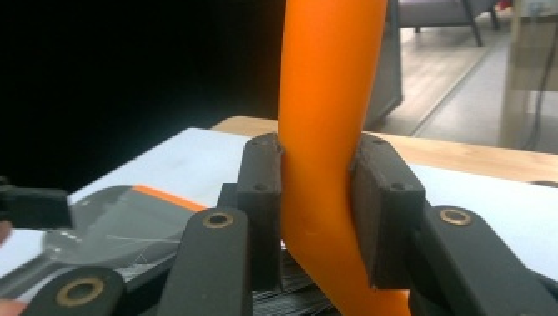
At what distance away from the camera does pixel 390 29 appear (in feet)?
6.269

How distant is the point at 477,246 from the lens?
6.2 centimetres

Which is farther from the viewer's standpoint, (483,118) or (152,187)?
(483,118)

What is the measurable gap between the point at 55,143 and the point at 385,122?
1634 mm

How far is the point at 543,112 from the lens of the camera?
1.407 meters

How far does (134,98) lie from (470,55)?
265.8 cm

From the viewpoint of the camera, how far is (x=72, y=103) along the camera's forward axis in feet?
3.481

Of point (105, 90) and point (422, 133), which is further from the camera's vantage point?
point (422, 133)

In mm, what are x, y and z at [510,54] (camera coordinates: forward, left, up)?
(1293, -840, 378)

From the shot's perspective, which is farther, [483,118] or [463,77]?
[463,77]

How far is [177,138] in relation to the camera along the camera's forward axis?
635 millimetres

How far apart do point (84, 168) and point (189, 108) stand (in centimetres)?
43.7

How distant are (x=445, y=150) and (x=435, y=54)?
9.774 ft

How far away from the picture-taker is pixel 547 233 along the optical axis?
0.967 feet

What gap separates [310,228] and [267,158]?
0.87 inches

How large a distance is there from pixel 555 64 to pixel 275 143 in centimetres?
145.8

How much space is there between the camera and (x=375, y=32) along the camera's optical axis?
0.086 m

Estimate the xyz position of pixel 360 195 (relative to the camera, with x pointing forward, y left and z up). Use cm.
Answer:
(8.9, -2.0, -0.9)

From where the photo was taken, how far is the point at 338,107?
0.087m

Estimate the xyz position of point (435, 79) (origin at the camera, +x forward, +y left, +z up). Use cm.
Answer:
(255.5, -111.4, 56.3)

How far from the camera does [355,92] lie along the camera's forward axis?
0.087m

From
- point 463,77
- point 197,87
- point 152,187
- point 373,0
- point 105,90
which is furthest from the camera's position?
point 463,77

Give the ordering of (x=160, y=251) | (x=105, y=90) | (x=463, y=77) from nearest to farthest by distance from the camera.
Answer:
(x=160, y=251)
(x=105, y=90)
(x=463, y=77)
